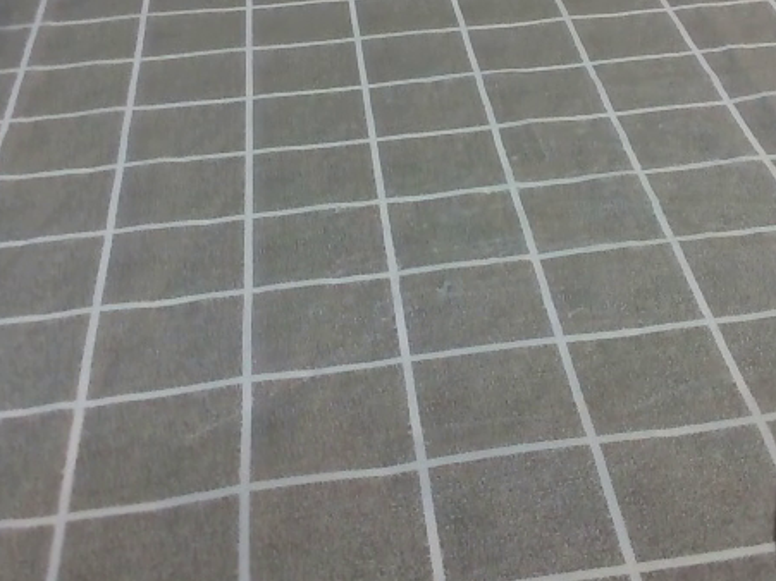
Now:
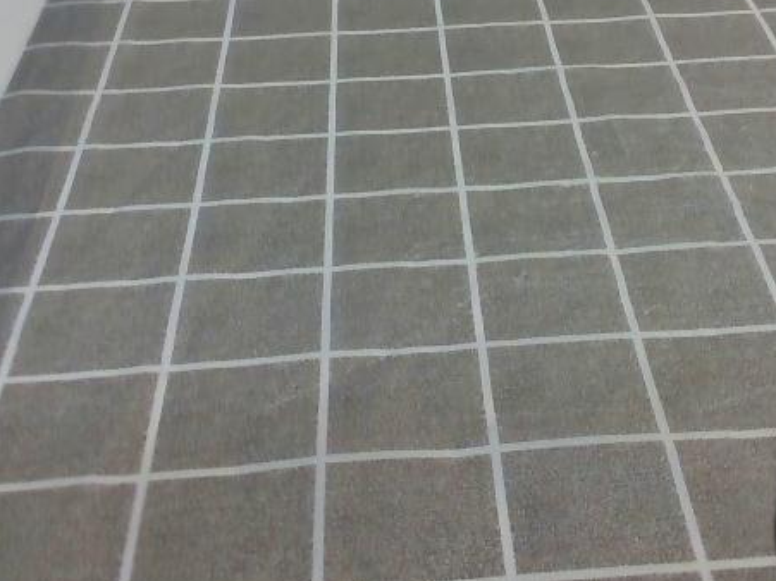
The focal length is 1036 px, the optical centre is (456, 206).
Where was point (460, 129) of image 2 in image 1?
[379, 141]
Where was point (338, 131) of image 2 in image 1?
[255, 149]
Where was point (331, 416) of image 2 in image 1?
[254, 442]
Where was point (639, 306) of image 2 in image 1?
[562, 310]
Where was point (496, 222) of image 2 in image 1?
[418, 233]
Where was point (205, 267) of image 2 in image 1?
[120, 296]
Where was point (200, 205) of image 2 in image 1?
[114, 232]
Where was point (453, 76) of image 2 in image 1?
[371, 87]
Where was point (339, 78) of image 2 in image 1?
[255, 94]
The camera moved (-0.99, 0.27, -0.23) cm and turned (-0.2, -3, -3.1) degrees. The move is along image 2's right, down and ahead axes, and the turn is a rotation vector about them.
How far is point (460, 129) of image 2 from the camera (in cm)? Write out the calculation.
In image 1: (379, 141)
Lens distortion: small
Corrected for the turn = (379, 141) rotated by (0.2, 3, 3.1) degrees = (437, 135)
Parallax in x = 437 - 460 = -23 px
Pixels from centre = 437 - 456 = -19 px
Depth = (focal length * move right - pixels from centre * move ahead) / parallax = (1036 * (-0.99) - (-19) * (-0.23)) / (-23) = (-1025.64 - 4.37) / (-23) = -1030.01 / (-23) = 44.8 cm
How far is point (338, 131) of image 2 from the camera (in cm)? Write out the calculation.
In image 1: (255, 149)
Lens distortion: small
Corrected for the turn = (255, 149) rotated by (0.2, 3, 3.1) degrees = (314, 137)
Parallax in x = 314 - 338 = -24 px
Pixels from centre = 314 - 456 = -142 px
Depth = (focal length * move right - pixels from centre * move ahead) / parallax = (1036 * (-0.99) - (-142) * (-0.23)) / (-24) = (-1025.64 - 32.66) / (-24) = -1058.3 / (-24) = 44.1 cm
